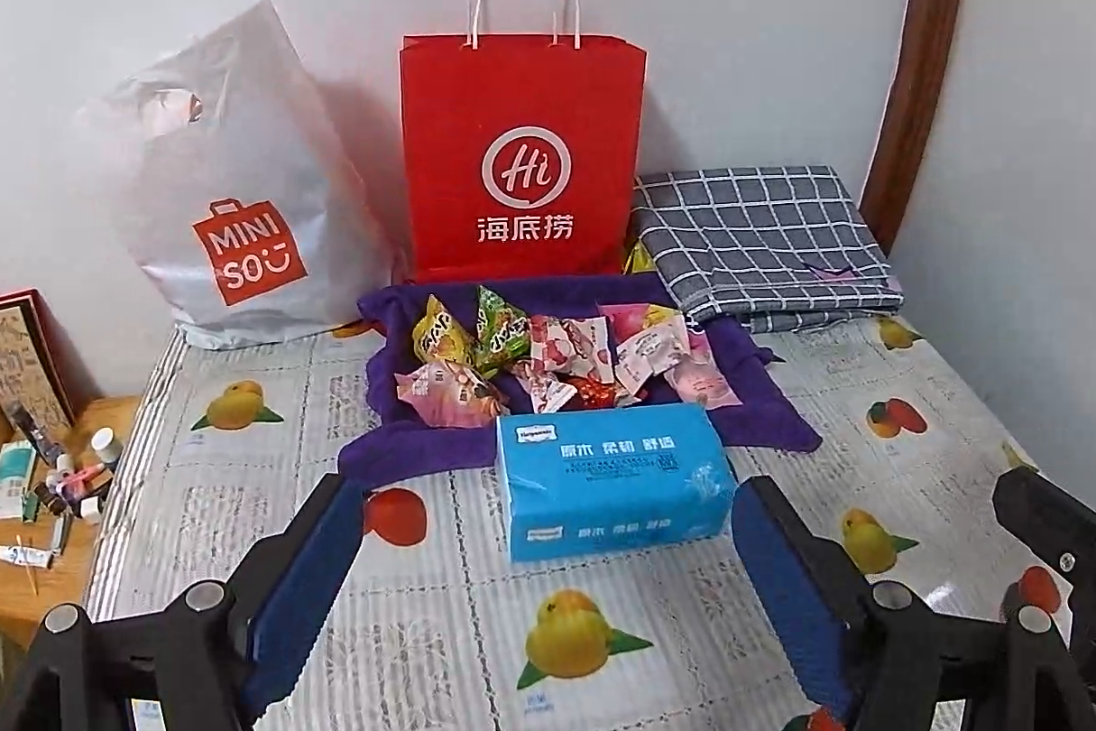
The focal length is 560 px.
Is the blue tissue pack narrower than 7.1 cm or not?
no
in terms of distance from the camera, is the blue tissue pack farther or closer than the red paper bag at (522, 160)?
closer
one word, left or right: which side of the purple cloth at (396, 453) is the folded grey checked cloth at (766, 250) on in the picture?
right
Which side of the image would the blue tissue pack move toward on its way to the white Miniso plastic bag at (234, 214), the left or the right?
left
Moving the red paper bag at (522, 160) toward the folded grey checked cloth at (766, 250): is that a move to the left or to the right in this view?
right
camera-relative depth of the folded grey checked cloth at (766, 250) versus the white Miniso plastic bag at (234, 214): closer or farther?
farther
